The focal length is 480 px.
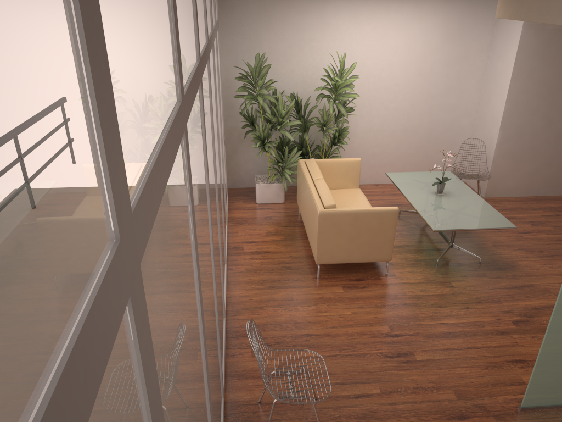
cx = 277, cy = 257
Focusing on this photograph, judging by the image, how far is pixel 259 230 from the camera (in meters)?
6.46

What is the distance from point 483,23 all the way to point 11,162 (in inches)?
314

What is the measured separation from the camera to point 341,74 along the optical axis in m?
6.41

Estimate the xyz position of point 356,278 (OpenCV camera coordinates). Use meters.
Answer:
(0.88, 0.22, 5.40)

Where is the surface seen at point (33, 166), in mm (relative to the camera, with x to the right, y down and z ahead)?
(-222, -83, 441)

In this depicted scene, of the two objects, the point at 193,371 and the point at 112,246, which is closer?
the point at 112,246

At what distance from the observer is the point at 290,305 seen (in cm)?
494

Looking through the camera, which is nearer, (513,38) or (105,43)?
(105,43)

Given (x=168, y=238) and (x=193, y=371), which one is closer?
(x=168, y=238)

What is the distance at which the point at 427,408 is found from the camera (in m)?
3.73

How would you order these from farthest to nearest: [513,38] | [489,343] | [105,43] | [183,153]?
1. [513,38]
2. [489,343]
3. [183,153]
4. [105,43]

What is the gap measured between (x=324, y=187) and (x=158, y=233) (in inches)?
181

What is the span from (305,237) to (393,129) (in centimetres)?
261

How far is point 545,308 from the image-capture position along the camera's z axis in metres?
4.90

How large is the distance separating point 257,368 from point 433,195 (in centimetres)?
336

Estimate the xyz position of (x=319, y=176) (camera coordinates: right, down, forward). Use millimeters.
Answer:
(511, -984, 5857)

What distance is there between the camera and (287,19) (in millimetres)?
6711

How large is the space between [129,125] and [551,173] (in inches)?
314

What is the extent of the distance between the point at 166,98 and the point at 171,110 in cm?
9

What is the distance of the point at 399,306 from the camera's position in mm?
4924

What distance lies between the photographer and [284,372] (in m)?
3.46

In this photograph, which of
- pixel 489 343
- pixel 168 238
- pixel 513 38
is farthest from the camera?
pixel 513 38

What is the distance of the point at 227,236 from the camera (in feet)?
20.7
